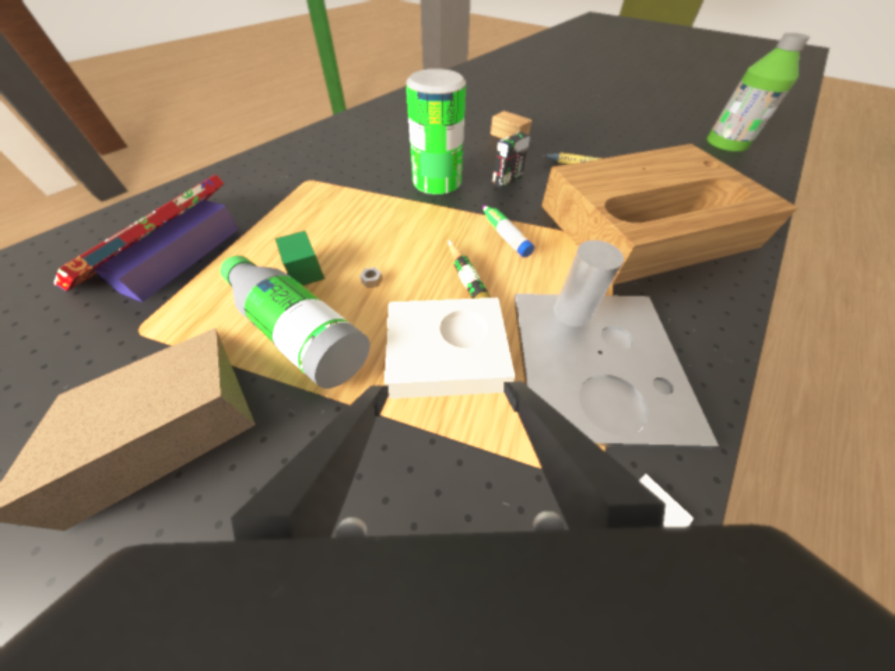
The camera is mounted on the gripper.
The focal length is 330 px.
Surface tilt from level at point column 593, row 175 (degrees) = 0
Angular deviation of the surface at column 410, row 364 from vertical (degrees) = 90
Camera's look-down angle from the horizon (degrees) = 53
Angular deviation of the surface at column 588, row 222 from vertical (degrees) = 0
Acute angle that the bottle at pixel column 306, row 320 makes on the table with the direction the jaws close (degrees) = 42
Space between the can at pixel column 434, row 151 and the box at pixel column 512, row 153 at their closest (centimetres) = 4.4
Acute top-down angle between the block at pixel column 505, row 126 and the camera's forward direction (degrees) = 50
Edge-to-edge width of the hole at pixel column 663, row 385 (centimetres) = 1.6
